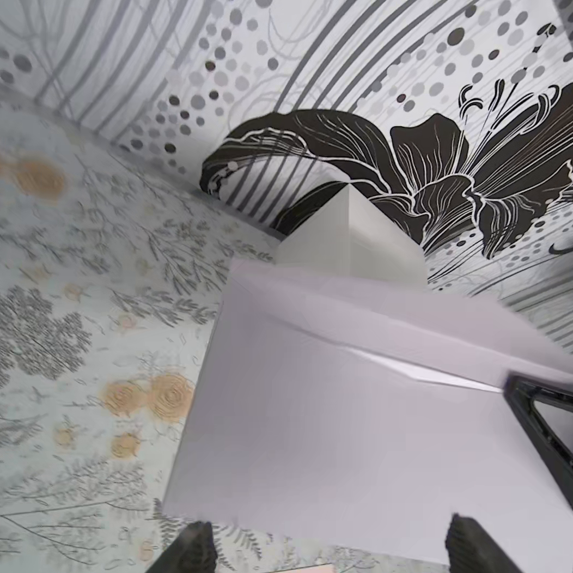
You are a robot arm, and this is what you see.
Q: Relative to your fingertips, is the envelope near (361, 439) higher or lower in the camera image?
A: higher
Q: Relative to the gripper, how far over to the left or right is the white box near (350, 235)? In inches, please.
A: 1.1 to the right
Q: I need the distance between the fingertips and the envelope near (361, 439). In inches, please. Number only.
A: 3.7
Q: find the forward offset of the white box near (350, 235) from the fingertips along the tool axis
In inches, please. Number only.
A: 13.6
